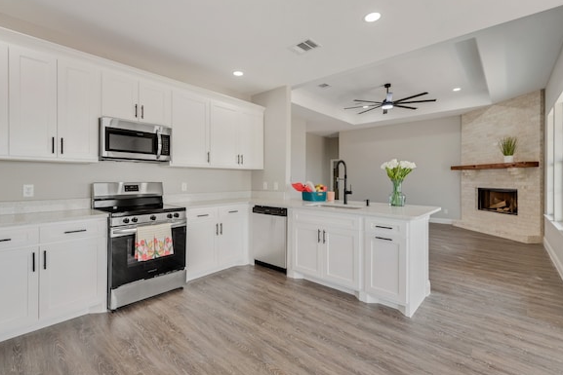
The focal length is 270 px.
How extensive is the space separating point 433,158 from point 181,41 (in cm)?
727

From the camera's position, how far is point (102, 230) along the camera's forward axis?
2.50m

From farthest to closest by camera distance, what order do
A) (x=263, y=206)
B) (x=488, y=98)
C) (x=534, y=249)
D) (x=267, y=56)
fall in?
(x=488, y=98) → (x=534, y=249) → (x=263, y=206) → (x=267, y=56)

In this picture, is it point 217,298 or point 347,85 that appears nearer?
point 217,298

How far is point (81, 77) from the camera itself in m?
2.58

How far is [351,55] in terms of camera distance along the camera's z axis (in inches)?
128

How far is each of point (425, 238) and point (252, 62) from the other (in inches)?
113

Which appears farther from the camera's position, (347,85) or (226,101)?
(347,85)

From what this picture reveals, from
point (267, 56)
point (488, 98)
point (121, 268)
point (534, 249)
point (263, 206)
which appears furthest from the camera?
point (488, 98)

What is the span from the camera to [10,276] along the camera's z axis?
2023 mm

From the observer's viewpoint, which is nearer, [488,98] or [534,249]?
[534,249]

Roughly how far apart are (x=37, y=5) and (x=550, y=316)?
5326mm

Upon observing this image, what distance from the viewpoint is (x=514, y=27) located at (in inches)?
125

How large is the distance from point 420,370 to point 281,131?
3349 millimetres

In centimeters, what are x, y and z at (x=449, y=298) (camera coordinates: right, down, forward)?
(176, 117, 300)

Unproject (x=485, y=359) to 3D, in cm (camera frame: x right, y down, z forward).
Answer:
(143, 121, 202)

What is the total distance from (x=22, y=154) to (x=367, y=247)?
3276 mm

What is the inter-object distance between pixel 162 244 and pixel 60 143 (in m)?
1.36

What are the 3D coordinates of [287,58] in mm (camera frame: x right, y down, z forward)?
(66, -1576, 3320)

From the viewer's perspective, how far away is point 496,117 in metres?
6.47

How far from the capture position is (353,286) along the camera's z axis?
2.95m

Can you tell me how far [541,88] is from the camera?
17.9 ft

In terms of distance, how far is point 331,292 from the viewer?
312 cm
